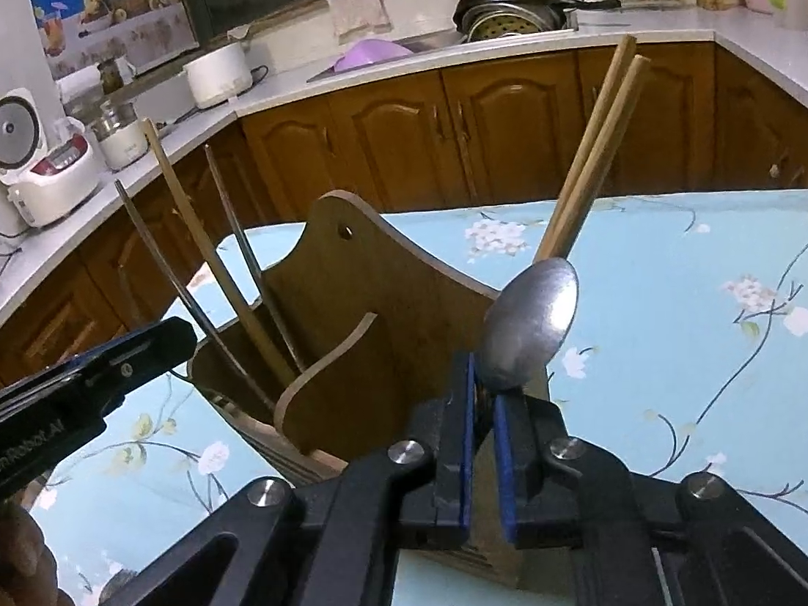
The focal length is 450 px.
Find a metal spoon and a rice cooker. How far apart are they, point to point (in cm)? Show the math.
Metal spoon: pixel (533, 312), depth: about 10.5 cm
Rice cooker: pixel (219, 74), depth: about 142.2 cm
Gap in the image plane: about 116.4 cm
Depth gap = 142.2 - 10.5 = 131.7 cm
Distance = sqrt(gap in the image plane^2 + depth gap^2) = sqrt(116.4^2 + 131.7^2) = 175.8 cm
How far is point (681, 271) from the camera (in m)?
0.34
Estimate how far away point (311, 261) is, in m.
0.18
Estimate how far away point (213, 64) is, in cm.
139.4
